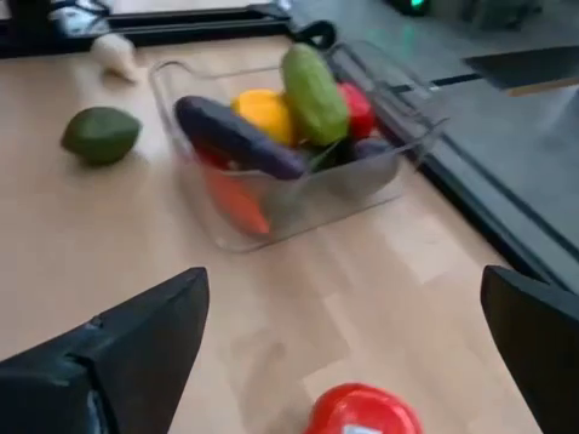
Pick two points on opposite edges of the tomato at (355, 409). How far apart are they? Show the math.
Physical size ≈ 5.9 cm
Edges: (311, 409), (412, 409)
Apparent size = 412 - 311 = 101 px
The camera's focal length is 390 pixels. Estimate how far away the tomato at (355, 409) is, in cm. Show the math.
Depth = focal length × physical size / apparent size = 390 × 5.9 / 101 = 22.8 cm
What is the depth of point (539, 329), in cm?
8.5
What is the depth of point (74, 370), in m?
0.06
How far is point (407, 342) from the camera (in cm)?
32.0
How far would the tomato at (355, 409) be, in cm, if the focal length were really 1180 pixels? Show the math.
Depth = focal length × physical size / apparent size = 1180 × 5.9 / 101 = 68.9 cm
